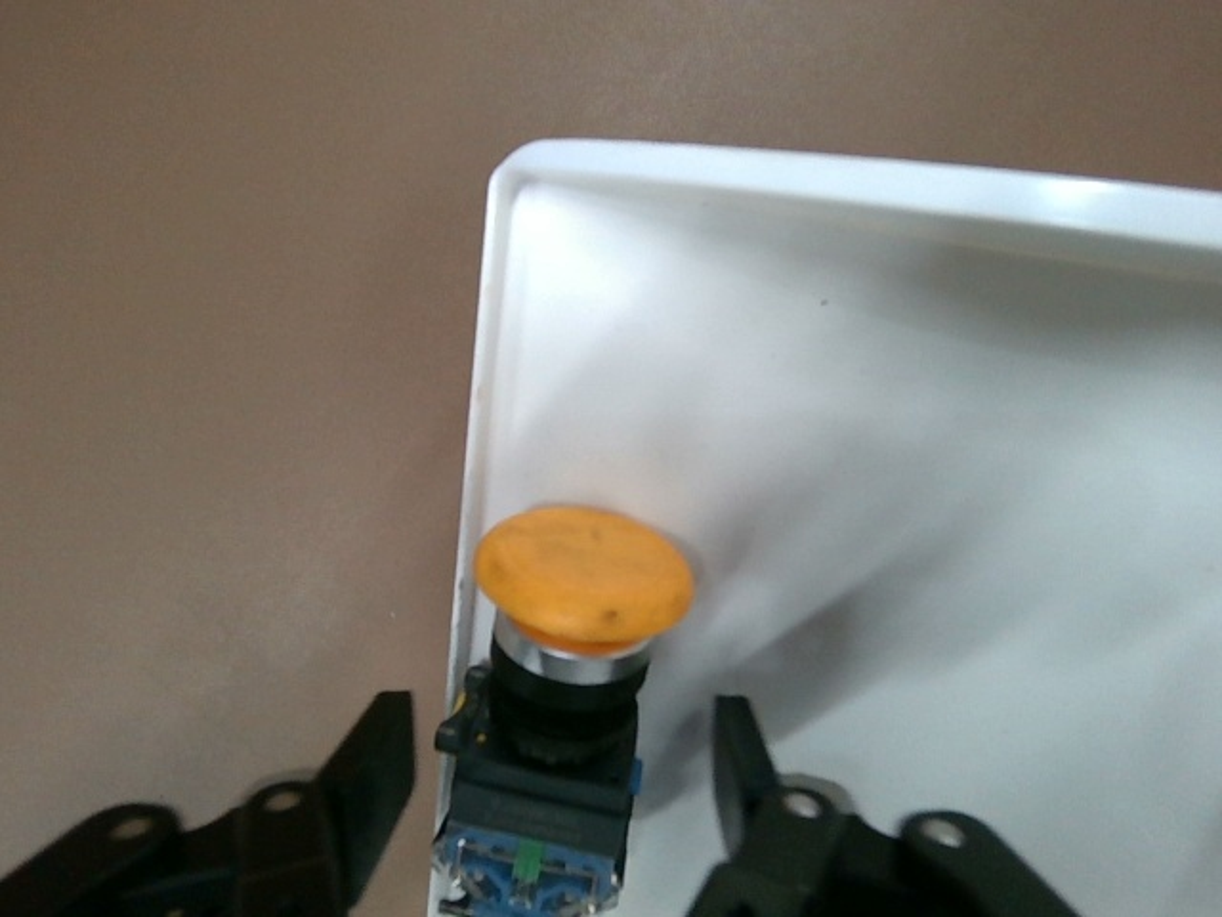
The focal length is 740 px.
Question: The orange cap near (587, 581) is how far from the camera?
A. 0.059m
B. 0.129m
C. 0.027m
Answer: B.

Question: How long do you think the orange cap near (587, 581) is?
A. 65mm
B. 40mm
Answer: B.

